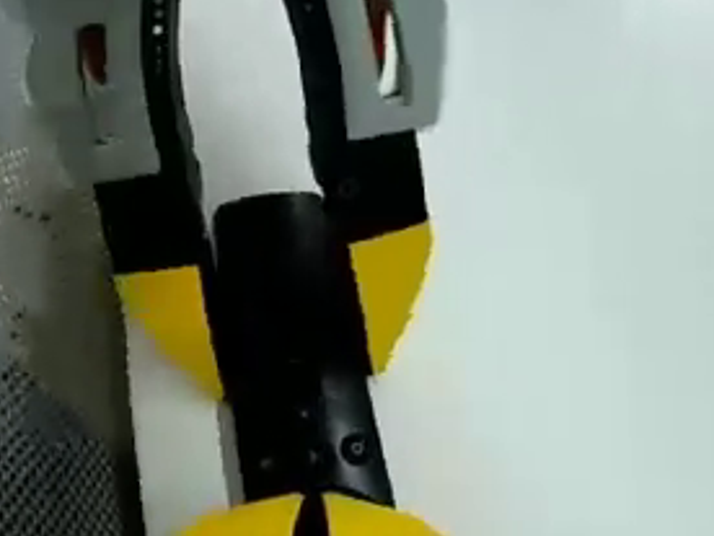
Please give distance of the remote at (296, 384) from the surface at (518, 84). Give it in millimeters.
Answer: around 167 millimetres
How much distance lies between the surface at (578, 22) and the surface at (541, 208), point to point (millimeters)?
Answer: around 139 millimetres
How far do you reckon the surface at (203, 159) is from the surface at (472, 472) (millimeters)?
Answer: around 143 millimetres
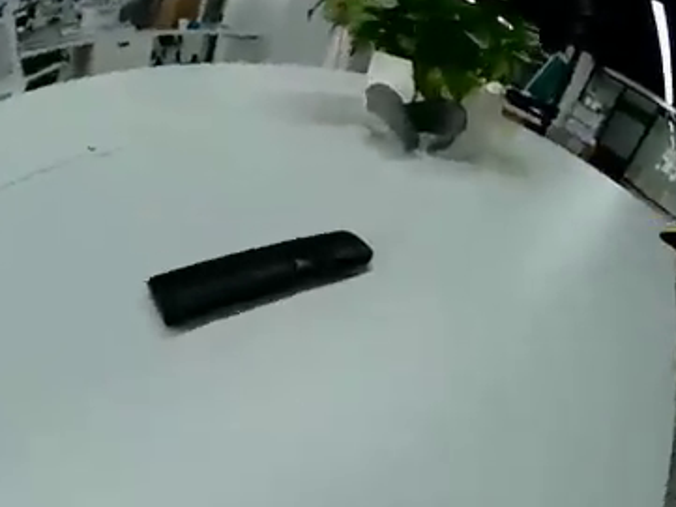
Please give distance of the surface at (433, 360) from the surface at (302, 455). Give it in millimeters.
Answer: around 103 millimetres
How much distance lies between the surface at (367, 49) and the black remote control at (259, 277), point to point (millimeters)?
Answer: around 551 millimetres
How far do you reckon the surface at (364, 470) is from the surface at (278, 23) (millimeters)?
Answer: around 2737 millimetres
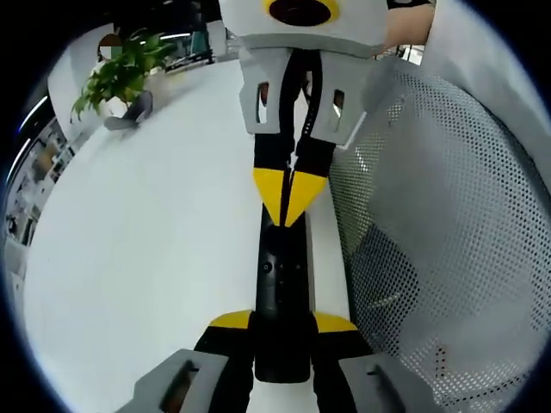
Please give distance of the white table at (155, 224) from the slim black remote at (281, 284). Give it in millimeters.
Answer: around 154 millimetres
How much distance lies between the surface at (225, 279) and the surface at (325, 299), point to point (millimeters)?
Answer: around 80 millimetres
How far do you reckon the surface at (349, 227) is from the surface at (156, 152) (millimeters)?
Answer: around 319 millimetres
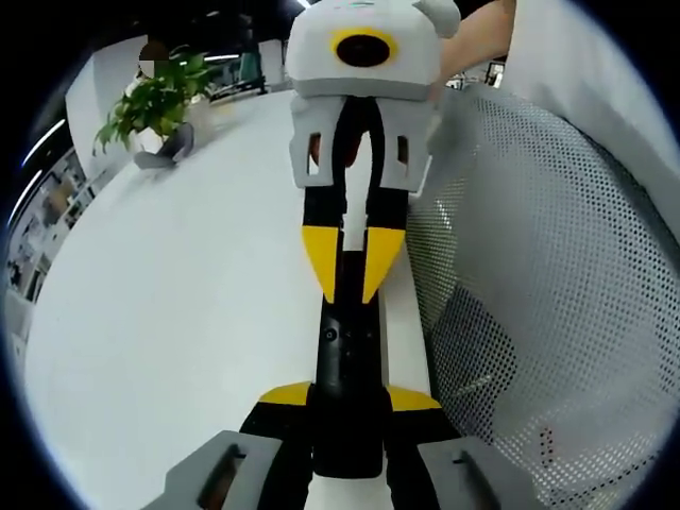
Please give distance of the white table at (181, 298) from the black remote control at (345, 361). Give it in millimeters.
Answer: around 159 millimetres
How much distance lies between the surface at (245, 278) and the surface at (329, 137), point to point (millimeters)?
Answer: around 127 millimetres
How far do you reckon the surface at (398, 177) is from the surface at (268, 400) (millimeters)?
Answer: around 130 millimetres
